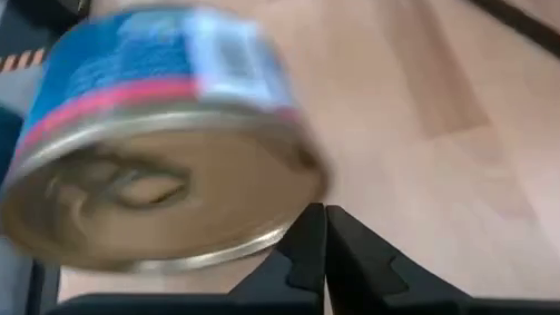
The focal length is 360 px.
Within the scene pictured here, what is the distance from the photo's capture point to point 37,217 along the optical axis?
0.098 meters

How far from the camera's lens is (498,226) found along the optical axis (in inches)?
4.90

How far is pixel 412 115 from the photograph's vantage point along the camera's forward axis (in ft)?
0.495

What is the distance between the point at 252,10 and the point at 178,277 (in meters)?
0.141

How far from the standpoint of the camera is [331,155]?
151 mm

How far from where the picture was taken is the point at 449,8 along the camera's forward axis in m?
0.171

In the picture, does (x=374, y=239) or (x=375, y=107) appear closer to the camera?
(x=374, y=239)

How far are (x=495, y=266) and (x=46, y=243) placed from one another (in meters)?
0.141

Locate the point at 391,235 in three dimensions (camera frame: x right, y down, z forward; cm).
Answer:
(4.1, 2.9, 13.1)

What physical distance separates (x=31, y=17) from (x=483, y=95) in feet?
0.760

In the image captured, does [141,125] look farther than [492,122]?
No

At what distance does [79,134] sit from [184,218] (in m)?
0.056

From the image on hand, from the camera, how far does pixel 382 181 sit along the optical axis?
0.462ft

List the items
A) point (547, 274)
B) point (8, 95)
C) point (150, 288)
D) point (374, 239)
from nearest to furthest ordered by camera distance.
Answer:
1. point (374, 239)
2. point (547, 274)
3. point (150, 288)
4. point (8, 95)

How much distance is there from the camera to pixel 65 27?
0.679 feet

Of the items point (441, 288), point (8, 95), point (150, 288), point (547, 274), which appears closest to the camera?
point (441, 288)

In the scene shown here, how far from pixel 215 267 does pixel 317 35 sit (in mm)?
120

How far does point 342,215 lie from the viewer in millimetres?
97

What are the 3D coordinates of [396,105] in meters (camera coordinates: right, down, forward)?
(0.051, -0.023, 0.155)

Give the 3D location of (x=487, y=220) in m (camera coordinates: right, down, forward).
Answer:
(0.075, 0.023, 0.126)

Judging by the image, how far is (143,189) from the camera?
0.109 m

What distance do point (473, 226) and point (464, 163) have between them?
0.082 feet

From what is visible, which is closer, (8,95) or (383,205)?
(383,205)
